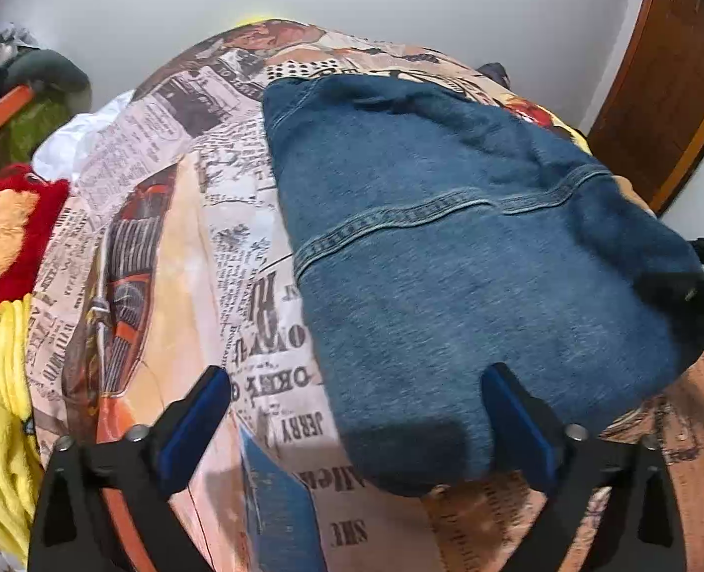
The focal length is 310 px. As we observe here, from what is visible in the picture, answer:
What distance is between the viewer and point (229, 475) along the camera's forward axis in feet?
0.52

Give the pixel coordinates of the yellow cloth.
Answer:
[2,459]

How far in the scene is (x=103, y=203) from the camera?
0.26 meters

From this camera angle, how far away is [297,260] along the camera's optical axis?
155mm

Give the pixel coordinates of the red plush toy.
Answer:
(2, 240)

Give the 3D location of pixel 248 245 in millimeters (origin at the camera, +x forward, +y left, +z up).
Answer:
(240, 85, 33)

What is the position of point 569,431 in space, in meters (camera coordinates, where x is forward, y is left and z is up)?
(0.060, -0.059, -0.040)

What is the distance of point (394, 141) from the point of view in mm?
177

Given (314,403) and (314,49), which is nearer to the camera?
(314,403)

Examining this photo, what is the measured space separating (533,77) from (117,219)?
199.4 cm

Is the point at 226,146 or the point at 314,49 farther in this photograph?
the point at 314,49

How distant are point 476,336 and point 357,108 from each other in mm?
180

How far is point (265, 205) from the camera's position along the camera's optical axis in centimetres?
24.3

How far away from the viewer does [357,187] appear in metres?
0.16

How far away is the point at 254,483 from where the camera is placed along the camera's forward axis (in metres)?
0.16

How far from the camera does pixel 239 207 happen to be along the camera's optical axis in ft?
0.79

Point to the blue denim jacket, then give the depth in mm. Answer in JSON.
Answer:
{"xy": [459, 260], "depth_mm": 128}

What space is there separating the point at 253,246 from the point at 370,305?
0.492 feet

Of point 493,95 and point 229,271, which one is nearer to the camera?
point 229,271

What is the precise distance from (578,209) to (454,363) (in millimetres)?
132

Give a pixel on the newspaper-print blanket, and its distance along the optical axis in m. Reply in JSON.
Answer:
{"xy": [236, 240], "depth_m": 0.241}
